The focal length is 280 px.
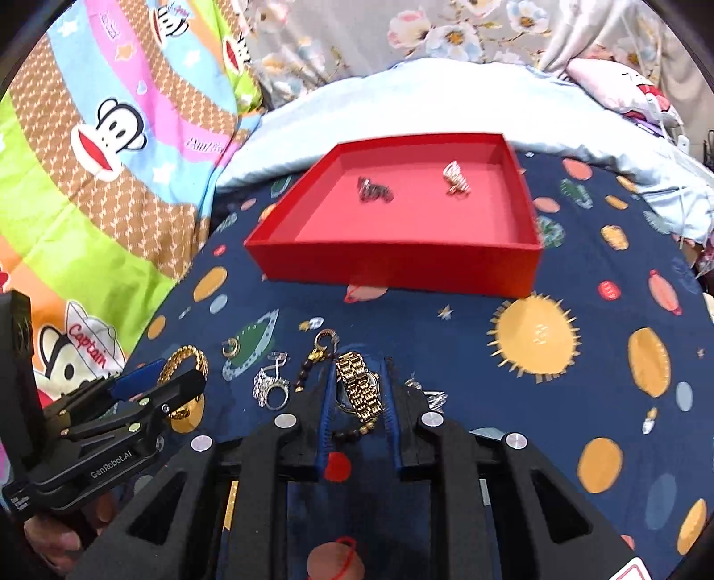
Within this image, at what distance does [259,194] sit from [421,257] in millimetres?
377

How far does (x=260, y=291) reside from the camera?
26.5 centimetres

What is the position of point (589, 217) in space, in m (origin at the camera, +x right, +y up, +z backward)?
(0.253, 0.091, -0.214)

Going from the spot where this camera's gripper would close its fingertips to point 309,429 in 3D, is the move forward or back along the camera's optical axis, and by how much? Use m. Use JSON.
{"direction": "back", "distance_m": 0.051}

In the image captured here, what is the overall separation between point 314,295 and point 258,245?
0.220 ft

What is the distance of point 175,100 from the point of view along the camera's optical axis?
473mm

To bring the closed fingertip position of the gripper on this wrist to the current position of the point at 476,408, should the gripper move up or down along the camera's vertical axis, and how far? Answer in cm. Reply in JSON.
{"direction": "down", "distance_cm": 2.9}

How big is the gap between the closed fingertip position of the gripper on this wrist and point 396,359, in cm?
6.0

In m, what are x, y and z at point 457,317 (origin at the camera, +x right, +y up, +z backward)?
(0.070, -0.012, -0.190)

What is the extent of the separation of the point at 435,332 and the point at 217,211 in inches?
19.65

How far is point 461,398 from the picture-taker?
0.155 m

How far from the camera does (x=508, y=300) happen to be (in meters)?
0.185

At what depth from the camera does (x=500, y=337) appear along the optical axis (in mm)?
171

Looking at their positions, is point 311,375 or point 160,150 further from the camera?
point 160,150

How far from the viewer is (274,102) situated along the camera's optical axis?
0.933 m

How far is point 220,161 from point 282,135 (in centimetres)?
15.4

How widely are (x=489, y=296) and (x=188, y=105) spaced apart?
2.753 feet

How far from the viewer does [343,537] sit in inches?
4.57

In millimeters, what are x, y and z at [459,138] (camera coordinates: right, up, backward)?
(132, 214, -301)

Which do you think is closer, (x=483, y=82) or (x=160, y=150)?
(x=160, y=150)

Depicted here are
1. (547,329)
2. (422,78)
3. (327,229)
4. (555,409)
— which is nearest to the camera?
(555,409)

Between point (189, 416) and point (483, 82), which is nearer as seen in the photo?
point (189, 416)

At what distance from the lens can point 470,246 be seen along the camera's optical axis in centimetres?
16.1

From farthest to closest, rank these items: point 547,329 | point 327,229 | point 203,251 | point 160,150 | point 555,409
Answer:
point 160,150 > point 203,251 > point 327,229 > point 547,329 > point 555,409

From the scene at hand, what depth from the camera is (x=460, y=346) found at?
176mm

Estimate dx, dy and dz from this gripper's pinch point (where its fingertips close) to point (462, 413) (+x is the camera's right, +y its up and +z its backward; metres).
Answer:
(0.061, -0.031, -0.019)

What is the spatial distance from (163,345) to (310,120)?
586 millimetres
